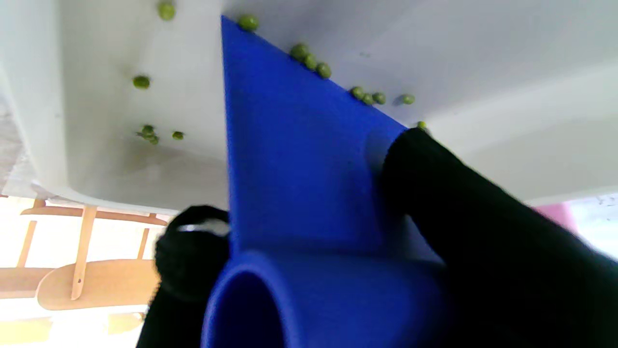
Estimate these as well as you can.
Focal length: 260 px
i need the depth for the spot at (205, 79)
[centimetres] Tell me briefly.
The spot at (205, 79) has a depth from the camera of 11 cm.
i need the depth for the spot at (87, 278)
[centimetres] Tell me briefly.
The spot at (87, 278) has a depth from the camera of 30 cm.
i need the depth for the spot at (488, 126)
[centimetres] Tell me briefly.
The spot at (488, 126) has a depth from the camera of 15 cm.
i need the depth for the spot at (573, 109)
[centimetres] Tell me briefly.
The spot at (573, 109) has a depth from the camera of 13 cm.
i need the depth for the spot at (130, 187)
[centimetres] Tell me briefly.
The spot at (130, 187) has a depth from the camera of 15 cm.
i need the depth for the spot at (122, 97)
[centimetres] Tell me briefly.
The spot at (122, 97) has a depth from the camera of 12 cm.
